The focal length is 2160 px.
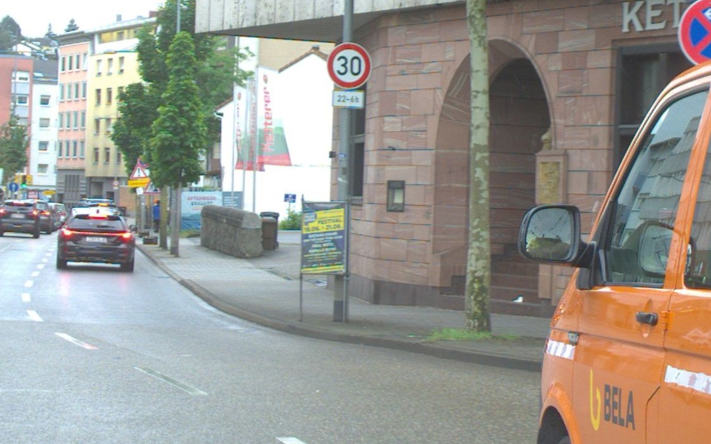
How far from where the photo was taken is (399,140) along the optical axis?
33.5 meters

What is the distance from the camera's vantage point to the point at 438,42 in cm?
3247

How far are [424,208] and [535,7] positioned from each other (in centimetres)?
404

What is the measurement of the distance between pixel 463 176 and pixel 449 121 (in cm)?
86

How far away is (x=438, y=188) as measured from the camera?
106 ft

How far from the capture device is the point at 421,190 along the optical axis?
3301 cm

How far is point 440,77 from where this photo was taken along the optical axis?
32.5 meters

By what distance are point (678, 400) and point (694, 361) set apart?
0.20 meters

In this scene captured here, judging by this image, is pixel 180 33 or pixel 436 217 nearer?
pixel 436 217

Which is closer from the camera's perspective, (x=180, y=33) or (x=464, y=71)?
(x=464, y=71)

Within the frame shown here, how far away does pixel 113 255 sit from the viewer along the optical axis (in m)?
51.0

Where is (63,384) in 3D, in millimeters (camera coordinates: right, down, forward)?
(-2226, 1228, 16426)

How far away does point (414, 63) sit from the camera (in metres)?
33.1

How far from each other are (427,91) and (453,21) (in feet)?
4.04

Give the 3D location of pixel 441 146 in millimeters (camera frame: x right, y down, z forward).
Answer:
(1286, -1120, 32414)

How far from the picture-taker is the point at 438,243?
32379 millimetres

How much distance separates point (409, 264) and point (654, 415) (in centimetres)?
2683

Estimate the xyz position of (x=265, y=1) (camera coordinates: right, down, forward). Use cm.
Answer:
(-154, -376, 3709)

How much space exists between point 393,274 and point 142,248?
17749 millimetres

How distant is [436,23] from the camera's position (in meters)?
32.7
